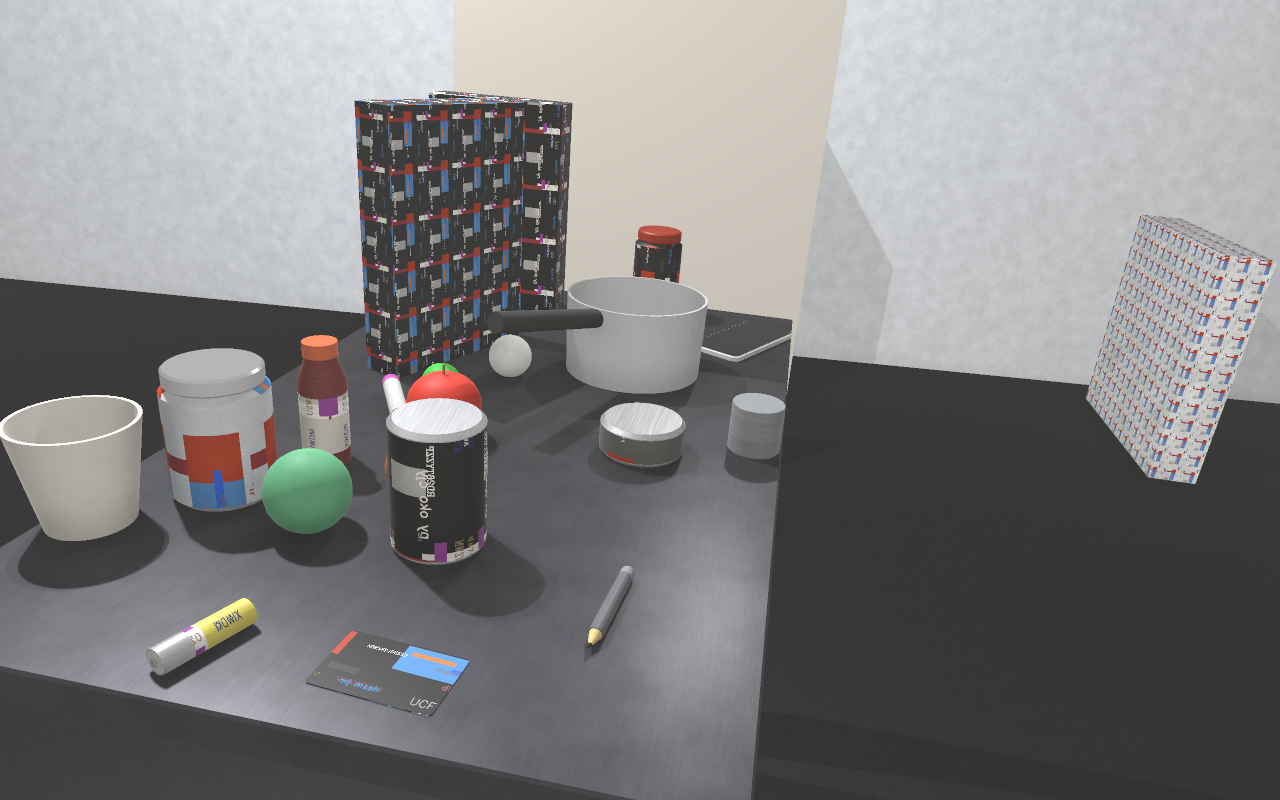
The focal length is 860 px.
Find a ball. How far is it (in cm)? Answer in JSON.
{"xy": [307, 491], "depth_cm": 64.6}
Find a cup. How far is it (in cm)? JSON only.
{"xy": [78, 472], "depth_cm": 62.1}
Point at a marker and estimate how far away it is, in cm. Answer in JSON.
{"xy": [393, 392], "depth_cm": 90.5}
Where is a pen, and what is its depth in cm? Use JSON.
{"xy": [610, 605], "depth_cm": 60.9}
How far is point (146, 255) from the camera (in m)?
4.10
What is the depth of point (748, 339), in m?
1.19
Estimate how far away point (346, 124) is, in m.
3.79
